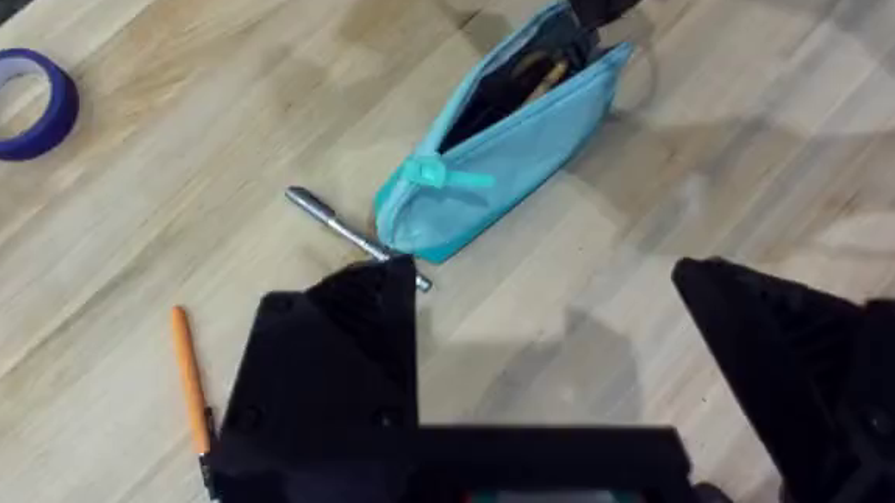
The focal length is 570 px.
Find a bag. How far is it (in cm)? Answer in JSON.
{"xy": [509, 130], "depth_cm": 37.1}
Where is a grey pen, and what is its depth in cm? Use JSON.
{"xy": [316, 207], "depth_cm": 45.5}
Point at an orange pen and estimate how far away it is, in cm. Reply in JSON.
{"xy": [198, 411], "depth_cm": 42.3}
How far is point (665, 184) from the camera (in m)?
0.458
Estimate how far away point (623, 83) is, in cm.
48.2
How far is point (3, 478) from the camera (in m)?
0.424
